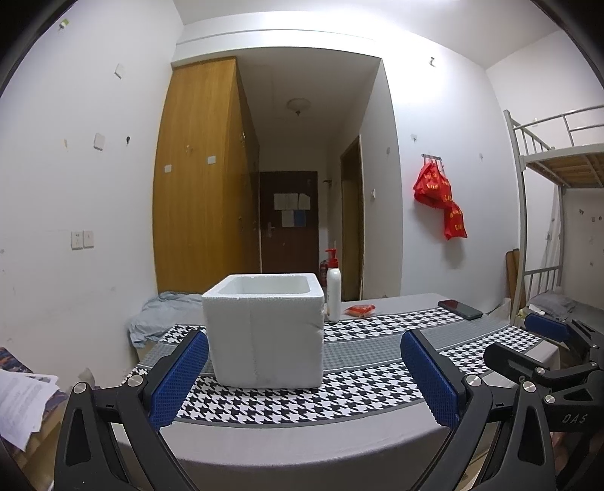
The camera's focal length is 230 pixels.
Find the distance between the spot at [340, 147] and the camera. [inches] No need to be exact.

120

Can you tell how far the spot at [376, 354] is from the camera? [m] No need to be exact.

0.44

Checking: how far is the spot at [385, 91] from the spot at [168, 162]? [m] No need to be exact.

1.85

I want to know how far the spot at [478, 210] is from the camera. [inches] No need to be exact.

64

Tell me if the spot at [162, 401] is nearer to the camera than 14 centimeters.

Yes.

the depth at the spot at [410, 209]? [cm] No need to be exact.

155

